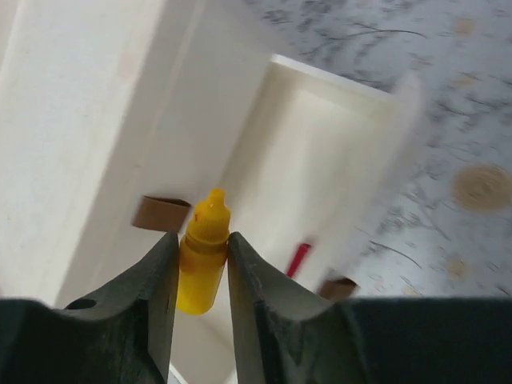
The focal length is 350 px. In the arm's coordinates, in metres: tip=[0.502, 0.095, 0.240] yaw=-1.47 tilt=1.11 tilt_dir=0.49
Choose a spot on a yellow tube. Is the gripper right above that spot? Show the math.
Yellow tube: pixel (207, 232)
Spot straight below the gripper: (355, 233)
Gap right in the image ≈ 0.012 m, ignoring height (the point only appears left of the landing spot because of the viewpoint)
Gap up in the image ≈ 0.003 m
Image right, in the arm's axes = (cos(yaw), sin(yaw)) = (cos(-1.47), sin(-1.47)) = (0.101, -0.995)
Image up, in the arm's axes = (-sin(yaw), cos(yaw)) = (0.995, 0.101)
Move = gap right · image right + gap up · image up = 0.012 · (0.101, -0.995) + 0.003 · (0.995, 0.101) = (0.004, -0.012) m
New position = tip + move = (0.502, 0.095) + (0.004, -0.012) = (0.506, 0.083) m
Length of the move = √(0.004² + (-0.012)²) = 0.013 m
Lined up (within 0.02 m)? 0.013 < 0.02, so yes
